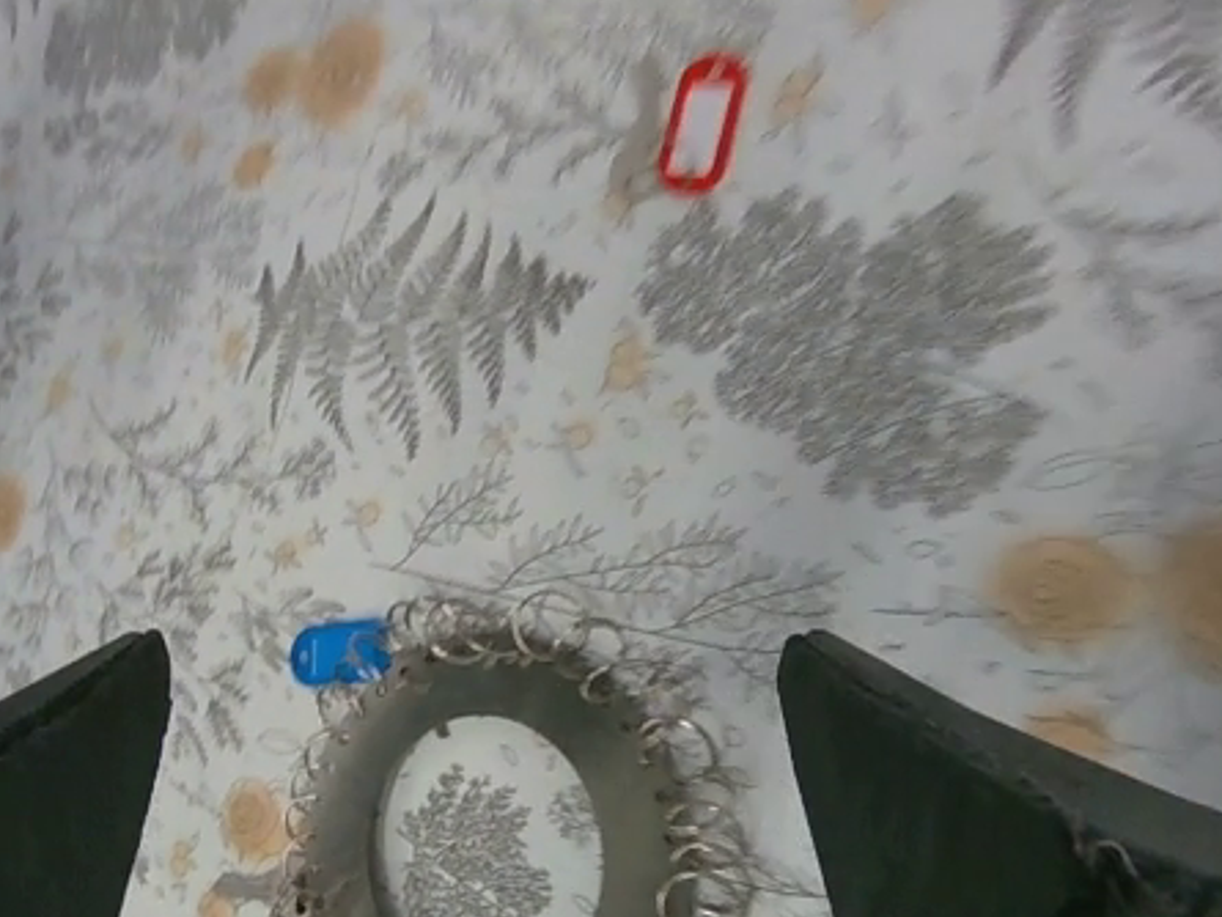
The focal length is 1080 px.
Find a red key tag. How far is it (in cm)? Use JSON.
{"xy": [712, 83], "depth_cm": 34.4}
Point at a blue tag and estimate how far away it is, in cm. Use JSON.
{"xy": [336, 652], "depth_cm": 38.9}
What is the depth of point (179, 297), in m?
0.47
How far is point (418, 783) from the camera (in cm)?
36.4
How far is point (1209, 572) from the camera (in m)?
0.25
